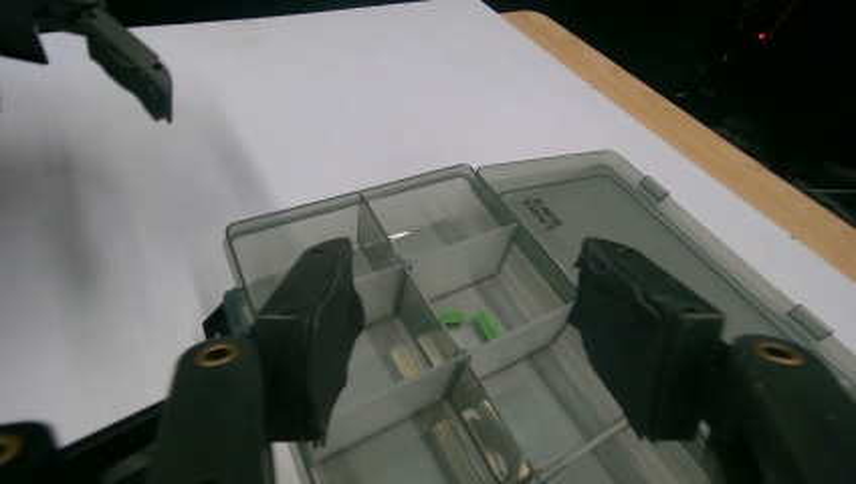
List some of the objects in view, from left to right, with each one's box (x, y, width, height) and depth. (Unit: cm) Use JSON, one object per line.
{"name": "clear plastic organizer box", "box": [226, 151, 628, 333], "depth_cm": 16.8}
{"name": "green plastic piece", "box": [438, 311, 26, 16], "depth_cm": 22.6}
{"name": "green plastic piece", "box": [476, 311, 25, 30], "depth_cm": 22.7}

